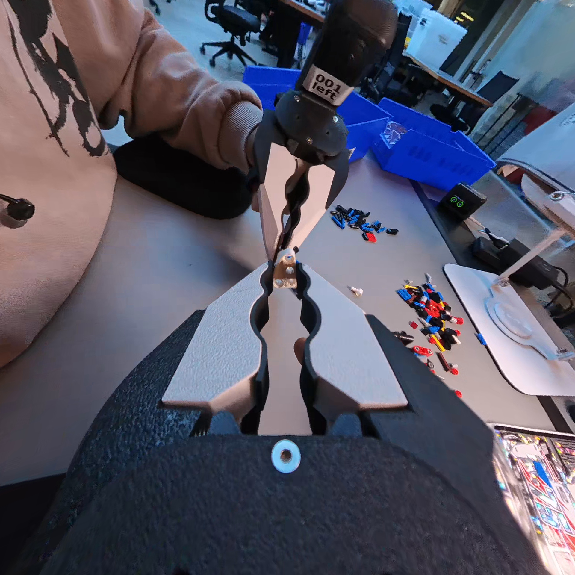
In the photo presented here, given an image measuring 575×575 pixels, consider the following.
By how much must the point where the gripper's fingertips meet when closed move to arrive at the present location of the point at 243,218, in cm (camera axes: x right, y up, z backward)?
(-6.3, 8.4, -19.1)

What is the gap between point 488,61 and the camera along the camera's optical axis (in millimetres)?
4343

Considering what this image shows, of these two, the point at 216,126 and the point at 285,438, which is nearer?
the point at 285,438

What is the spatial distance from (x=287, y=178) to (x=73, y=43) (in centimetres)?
25.4

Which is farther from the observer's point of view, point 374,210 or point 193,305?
point 374,210

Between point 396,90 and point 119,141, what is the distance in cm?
359.2

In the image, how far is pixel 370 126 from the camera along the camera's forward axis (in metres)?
0.490

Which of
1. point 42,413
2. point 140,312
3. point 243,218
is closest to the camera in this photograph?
point 42,413

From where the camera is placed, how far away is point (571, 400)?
338mm

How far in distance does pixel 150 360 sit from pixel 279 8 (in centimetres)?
339.9

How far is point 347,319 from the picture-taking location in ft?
0.299

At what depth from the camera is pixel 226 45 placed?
280.9cm

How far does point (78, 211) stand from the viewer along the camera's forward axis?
221 millimetres

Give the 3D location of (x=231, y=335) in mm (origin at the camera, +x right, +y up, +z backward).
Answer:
(-20, -17, -84)

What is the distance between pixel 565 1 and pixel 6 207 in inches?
259.76

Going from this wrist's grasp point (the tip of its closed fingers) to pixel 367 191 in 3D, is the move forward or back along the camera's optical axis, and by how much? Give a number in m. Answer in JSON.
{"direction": "forward", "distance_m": 0.372}

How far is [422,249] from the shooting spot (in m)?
0.451

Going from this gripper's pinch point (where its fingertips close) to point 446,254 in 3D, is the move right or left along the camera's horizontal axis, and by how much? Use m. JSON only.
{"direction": "right", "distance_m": 0.309}

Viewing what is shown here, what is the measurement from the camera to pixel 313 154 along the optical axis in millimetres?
223

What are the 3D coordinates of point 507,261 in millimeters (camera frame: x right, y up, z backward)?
(435, 51, -477)

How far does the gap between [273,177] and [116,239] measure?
0.185m

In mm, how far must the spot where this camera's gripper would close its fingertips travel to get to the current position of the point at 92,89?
315

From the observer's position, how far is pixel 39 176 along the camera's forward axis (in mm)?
186

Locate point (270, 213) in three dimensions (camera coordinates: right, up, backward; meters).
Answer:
(-0.014, 0.060, -0.197)

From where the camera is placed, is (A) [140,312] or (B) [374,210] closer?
(A) [140,312]

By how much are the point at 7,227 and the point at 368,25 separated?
26.9cm

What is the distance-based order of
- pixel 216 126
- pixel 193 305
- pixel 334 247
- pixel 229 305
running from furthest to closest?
1. pixel 334 247
2. pixel 216 126
3. pixel 193 305
4. pixel 229 305
